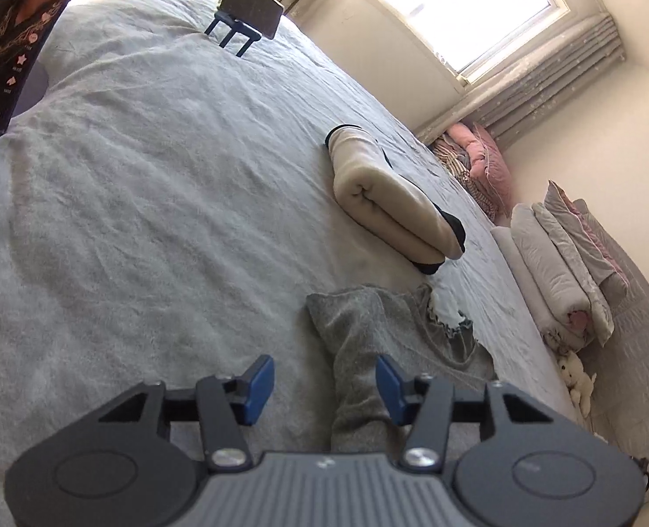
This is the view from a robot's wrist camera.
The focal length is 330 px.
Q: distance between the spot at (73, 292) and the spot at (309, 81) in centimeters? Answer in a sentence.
The actual distance between the spot at (73, 292) and the spot at (309, 81) is close to 66.2 cm.
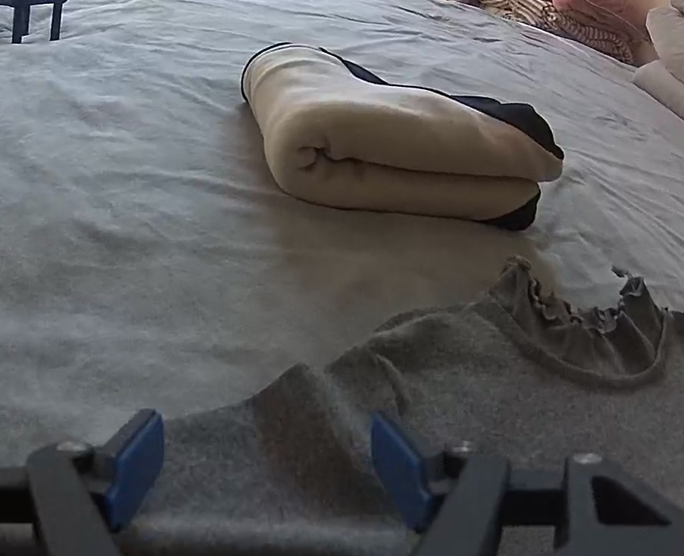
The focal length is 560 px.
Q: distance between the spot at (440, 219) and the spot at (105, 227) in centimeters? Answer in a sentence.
The actual distance between the spot at (440, 219) and the spot at (105, 227) is close to 19.9 cm.
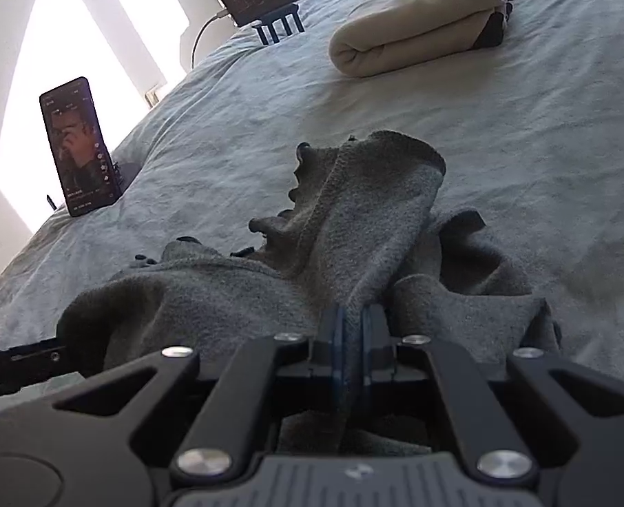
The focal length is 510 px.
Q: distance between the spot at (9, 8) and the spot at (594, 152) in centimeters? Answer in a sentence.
The actual distance between the spot at (9, 8) and the spot at (594, 152) is close to 141.4 cm.
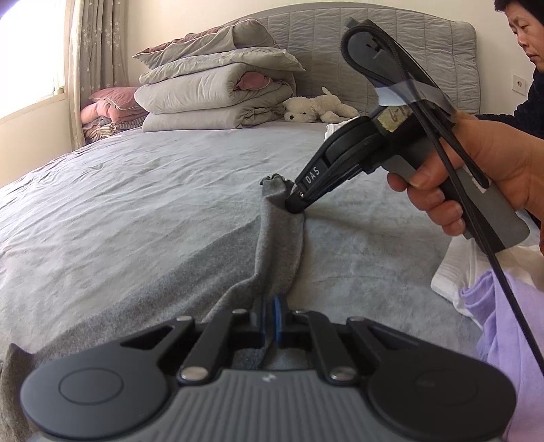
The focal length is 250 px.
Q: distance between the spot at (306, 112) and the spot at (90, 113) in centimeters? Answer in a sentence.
The actual distance between the spot at (306, 112) and the spot at (90, 113) is close to 168.1 cm.
